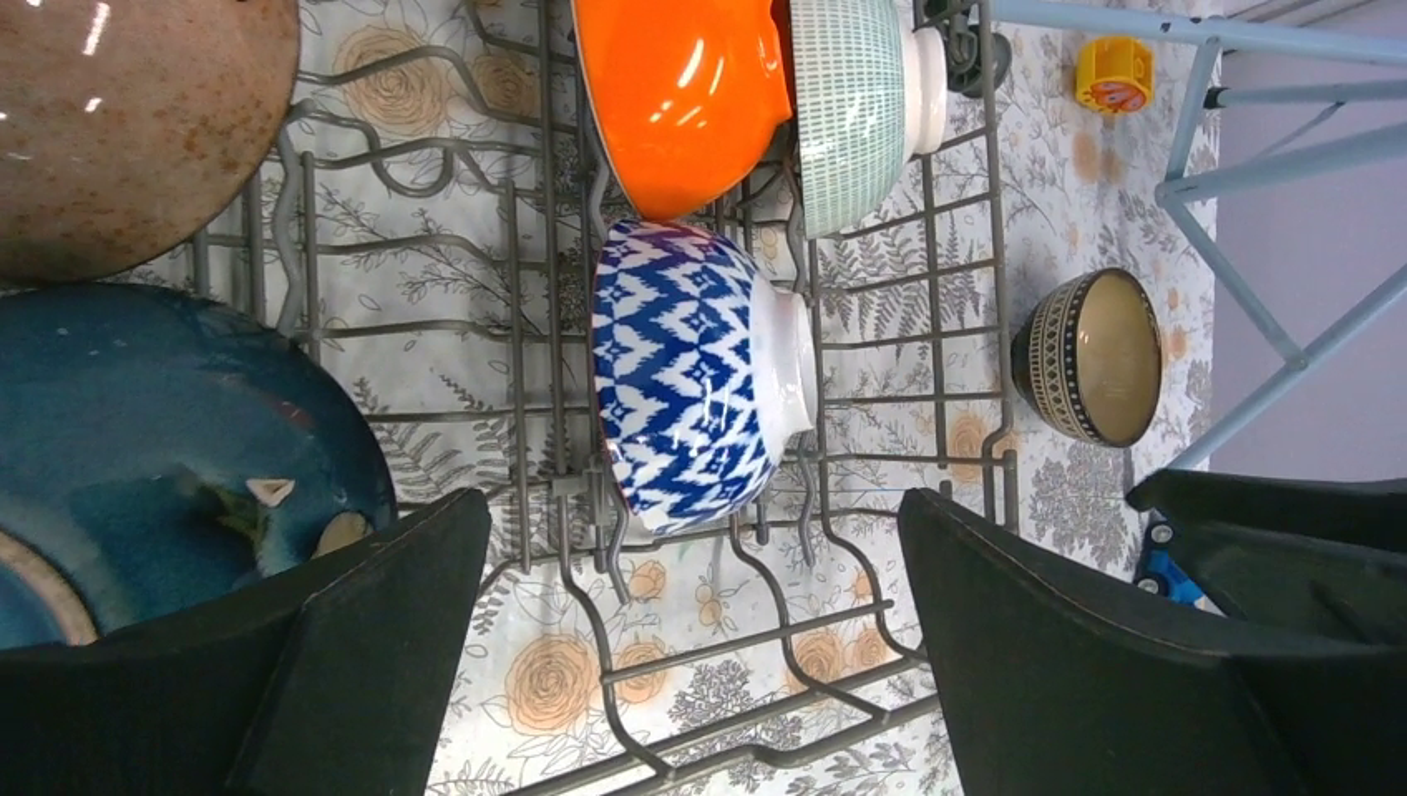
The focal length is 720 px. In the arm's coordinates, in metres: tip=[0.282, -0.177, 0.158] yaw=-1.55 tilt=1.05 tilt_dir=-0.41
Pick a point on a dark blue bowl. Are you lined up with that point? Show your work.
Dark blue bowl: pixel (168, 405)
Where the gripper would land if lowered vertically: (469, 466)
Gap right in the image ≈ -0.090 m
Gap up in the image ≈ 0.019 m
Image right, in the arm's axes = (cos(yaw), sin(yaw)) = (cos(-1.55), sin(-1.55)) = (0.021, -1.000)
Image up, in the arm's axes = (-sin(yaw), cos(yaw)) = (1.000, 0.021)
Move = gap right * image right + gap up * image up = -0.090 * (0.021, -1.000) + 0.019 * (1.000, 0.021) = (0.017, 0.090) m
Goal = tip + move = (0.282, -0.177) + (0.017, 0.090) = (0.299, -0.087) m
Distance to move = sqrt(0.017^2 + 0.090^2) = 0.092 m
Lined up (within 0.02 m)? 0.092 >= 0.02, so no
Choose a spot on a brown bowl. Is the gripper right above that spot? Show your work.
Brown bowl: pixel (1087, 347)
Where the gripper would land if lowered vertically: (469, 466)
Gap right in the image ≈ 0.357 m
Gap up in the image ≈ 0.065 m
Image right, in the arm's axes = (cos(yaw), sin(yaw)) = (cos(-1.55), sin(-1.55)) = (0.021, -1.000)
Image up, in the arm's axes = (-sin(yaw), cos(yaw)) = (1.000, 0.021)
Move = gap right * image right + gap up * image up = 0.357 * (0.021, -1.000) + 0.065 * (1.000, 0.021) = (0.072, -0.356) m
Goal = tip + move = (0.282, -0.177) + (0.072, -0.356) = (0.354, -0.533) m
Distance to move = sqrt(0.072^2 + (-0.356)^2) = 0.363 m
Lined up (within 0.02 m)? 0.363 >= 0.02, so no
